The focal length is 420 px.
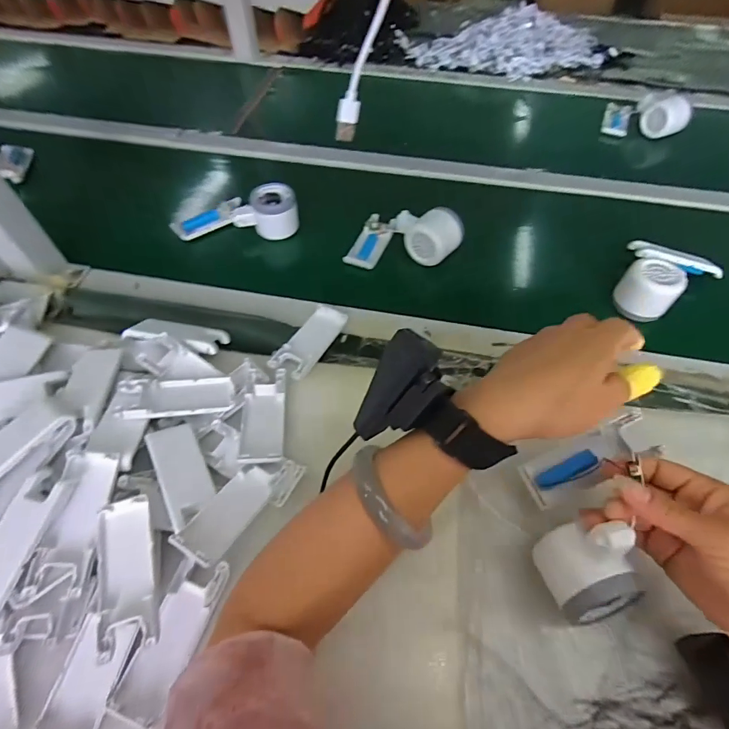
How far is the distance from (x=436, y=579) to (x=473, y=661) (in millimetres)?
58

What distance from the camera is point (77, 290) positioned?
1.611 feet

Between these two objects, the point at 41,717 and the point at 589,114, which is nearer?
the point at 41,717

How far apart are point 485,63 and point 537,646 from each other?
3.296 ft

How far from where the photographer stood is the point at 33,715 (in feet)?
0.92

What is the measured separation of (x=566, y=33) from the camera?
920mm

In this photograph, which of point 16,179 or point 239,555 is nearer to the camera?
point 239,555

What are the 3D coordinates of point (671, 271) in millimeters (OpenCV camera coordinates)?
(347, -105, 473)

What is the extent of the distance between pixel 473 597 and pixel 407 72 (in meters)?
0.93

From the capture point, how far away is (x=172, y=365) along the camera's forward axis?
41.8cm

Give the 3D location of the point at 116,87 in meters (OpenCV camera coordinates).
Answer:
(-0.619, -0.692, 1.045)

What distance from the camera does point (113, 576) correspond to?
0.996 ft

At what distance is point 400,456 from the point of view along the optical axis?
0.919ft

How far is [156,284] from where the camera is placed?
0.52m

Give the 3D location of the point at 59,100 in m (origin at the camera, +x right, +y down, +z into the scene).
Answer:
(-0.785, -0.680, 1.078)

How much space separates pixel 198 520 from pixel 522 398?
0.871 ft

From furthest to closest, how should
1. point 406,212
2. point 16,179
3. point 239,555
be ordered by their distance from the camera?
point 16,179 > point 406,212 > point 239,555

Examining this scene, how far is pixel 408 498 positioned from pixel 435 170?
23.28 inches

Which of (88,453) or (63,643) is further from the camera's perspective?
(88,453)

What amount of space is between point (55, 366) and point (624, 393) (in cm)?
52.1

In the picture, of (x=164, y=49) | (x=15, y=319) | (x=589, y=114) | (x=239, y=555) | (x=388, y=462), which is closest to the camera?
(x=388, y=462)

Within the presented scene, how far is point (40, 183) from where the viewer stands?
2.066ft

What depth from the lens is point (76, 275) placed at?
53.0 centimetres
